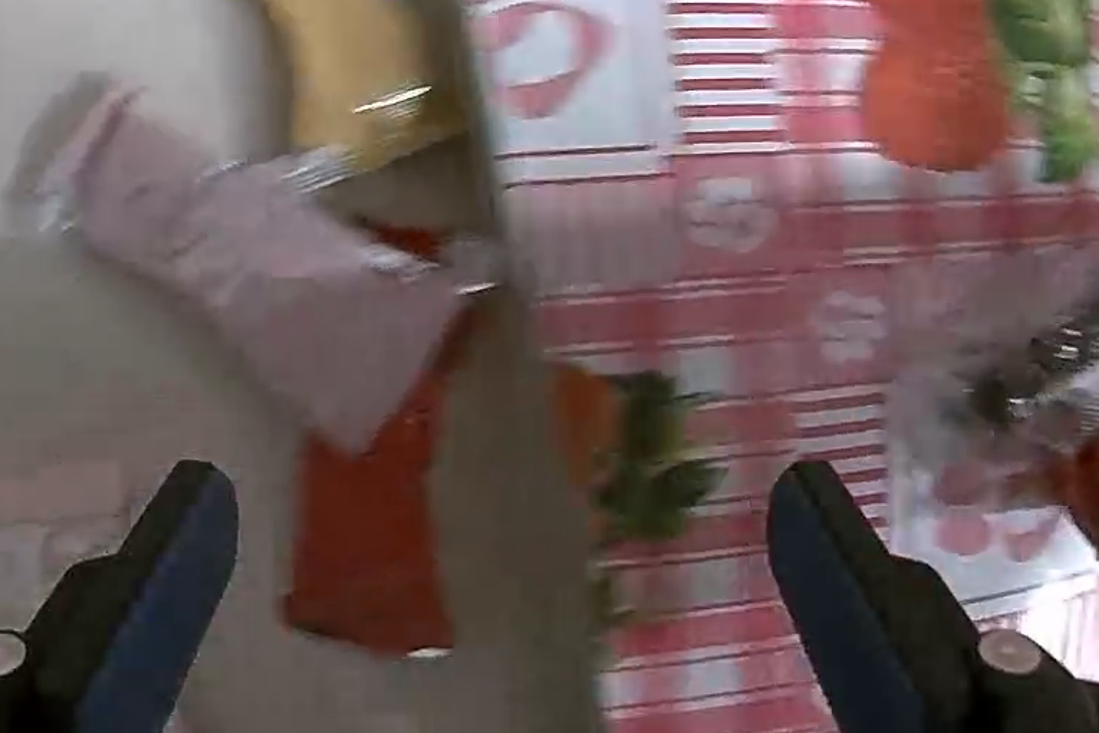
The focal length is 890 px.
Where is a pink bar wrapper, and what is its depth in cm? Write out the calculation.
Location: (265, 273)
Edges: (194, 318), (285, 160)
Size in pixels = sqrt((285 - 194)**2 + (318 - 160)**2) = 182 px
Real size ~ 4.0 cm
Distance from the camera = focal length * real size / size in pixels = 890 * 4.0 / 182 = 19.6 cm
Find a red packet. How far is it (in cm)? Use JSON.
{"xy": [372, 532], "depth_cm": 17.9}
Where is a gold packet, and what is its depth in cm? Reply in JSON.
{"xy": [329, 0], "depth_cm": 18.2}
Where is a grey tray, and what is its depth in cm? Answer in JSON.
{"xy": [523, 532], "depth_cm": 18.9}
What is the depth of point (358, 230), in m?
0.180
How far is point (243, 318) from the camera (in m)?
0.183
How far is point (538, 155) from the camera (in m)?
0.202
